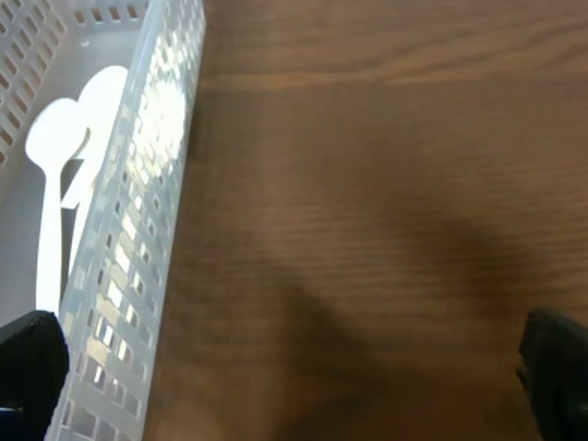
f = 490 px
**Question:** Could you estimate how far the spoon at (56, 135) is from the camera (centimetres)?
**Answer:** Roughly 29.3 centimetres.

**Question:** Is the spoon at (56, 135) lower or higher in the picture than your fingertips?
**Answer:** Higher.

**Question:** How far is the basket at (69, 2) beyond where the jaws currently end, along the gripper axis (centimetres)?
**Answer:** Roughly 29.3 centimetres.

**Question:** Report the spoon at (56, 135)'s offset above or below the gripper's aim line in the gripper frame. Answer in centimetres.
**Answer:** 3.0 centimetres down.

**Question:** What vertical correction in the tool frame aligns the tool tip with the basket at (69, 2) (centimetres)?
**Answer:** 3.9 centimetres up.

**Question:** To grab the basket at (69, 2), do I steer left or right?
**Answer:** Left.

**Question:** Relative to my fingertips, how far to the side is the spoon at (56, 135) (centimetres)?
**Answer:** 13.9 centimetres left.

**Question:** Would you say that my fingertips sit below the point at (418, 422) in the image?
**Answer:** No.

